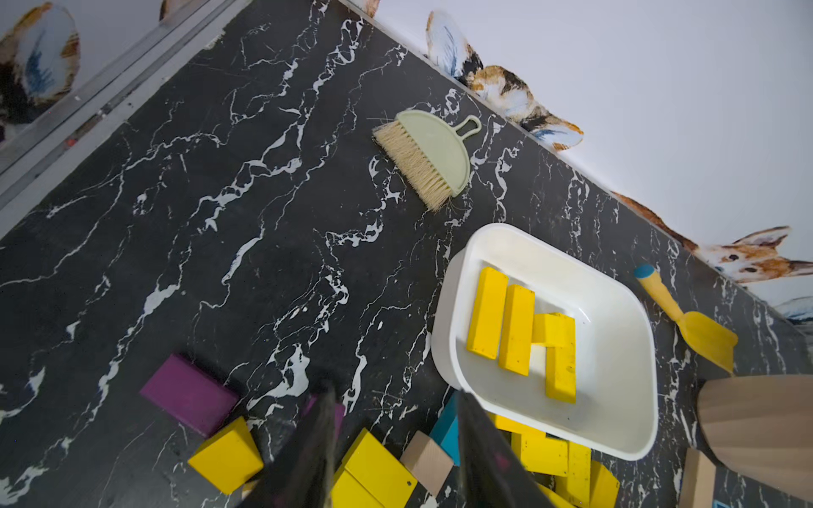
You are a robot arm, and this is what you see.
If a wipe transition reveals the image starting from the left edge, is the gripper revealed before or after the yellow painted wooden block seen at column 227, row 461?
After

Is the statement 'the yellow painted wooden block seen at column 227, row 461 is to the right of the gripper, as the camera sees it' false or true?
False

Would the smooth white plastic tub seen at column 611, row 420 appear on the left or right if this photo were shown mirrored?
Left

